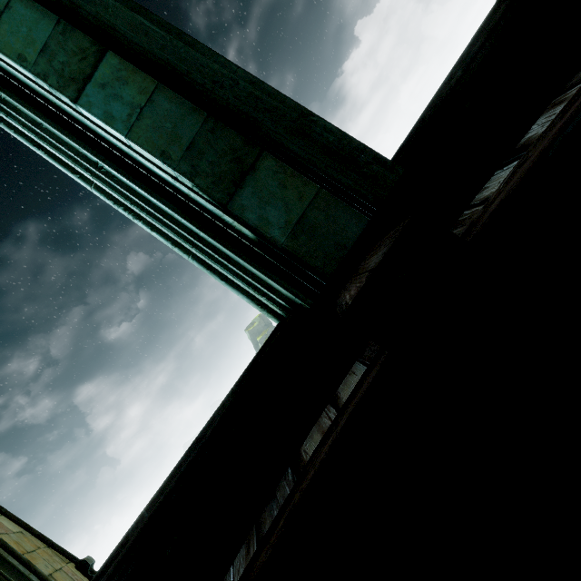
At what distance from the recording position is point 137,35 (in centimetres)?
200

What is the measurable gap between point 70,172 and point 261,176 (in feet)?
5.73

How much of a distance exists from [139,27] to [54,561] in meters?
6.62

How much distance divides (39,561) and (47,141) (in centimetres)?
529

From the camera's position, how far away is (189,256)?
2.21 m

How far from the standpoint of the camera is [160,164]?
181 cm

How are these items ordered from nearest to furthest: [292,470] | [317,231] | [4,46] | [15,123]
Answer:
[317,231] → [292,470] → [4,46] → [15,123]

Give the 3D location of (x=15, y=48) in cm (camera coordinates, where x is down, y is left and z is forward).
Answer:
(-156, 177, 187)

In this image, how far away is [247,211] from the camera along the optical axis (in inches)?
67.0

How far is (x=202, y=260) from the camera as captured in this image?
2201mm

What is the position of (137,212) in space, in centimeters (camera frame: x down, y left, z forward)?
(-60, 119, 226)

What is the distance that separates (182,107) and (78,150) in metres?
1.13

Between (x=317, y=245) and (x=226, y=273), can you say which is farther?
(x=226, y=273)

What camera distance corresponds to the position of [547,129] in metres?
1.24

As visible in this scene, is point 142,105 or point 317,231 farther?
point 142,105

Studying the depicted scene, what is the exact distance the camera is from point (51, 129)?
2277mm

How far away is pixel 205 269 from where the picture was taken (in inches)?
86.7

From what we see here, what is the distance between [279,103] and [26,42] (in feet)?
5.44

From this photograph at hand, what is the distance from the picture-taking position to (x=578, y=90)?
1.20 metres

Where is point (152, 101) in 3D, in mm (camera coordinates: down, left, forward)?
(-1150, 841, 1766)

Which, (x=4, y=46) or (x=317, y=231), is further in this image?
(x=4, y=46)

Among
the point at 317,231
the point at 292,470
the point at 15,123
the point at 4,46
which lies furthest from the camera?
the point at 15,123

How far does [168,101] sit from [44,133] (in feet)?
4.31
